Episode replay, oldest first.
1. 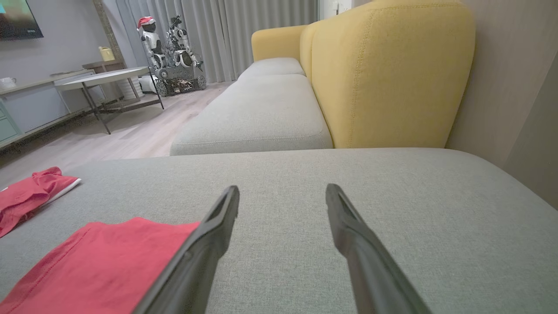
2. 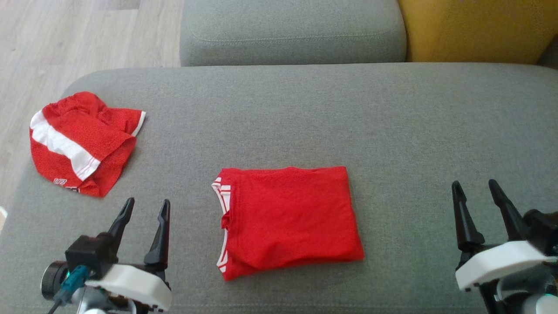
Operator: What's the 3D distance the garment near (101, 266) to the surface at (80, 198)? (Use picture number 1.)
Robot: The actual distance between the garment near (101, 266) and the surface at (80, 198) is close to 27 centimetres.
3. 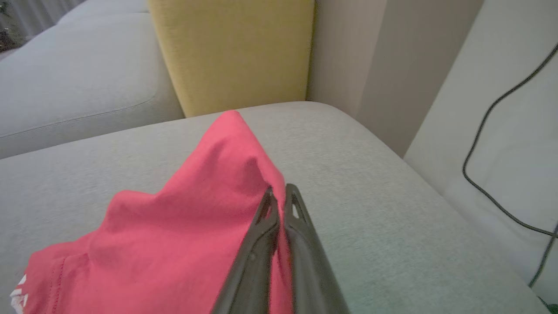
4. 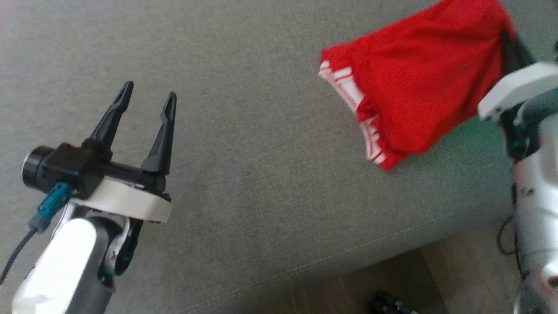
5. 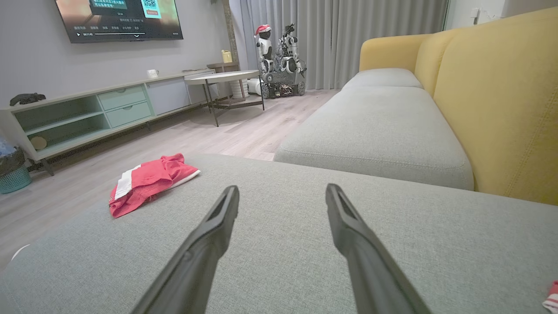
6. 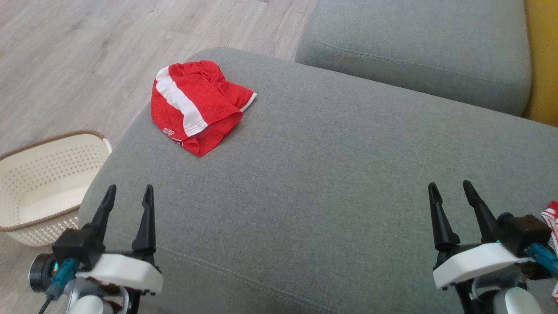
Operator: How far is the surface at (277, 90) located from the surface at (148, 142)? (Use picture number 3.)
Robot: The 3D distance between the surface at (277, 90) and the surface at (148, 142) comes to 31 centimetres.
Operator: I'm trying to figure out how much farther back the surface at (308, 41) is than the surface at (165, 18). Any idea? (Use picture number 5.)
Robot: The depth of the surface at (308, 41) minus the depth of the surface at (165, 18) comes out to 110 centimetres.
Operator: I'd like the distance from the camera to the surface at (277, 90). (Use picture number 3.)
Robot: The z-distance from the camera to the surface at (277, 90) is 51 centimetres.
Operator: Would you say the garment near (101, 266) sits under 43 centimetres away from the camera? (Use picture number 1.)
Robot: yes
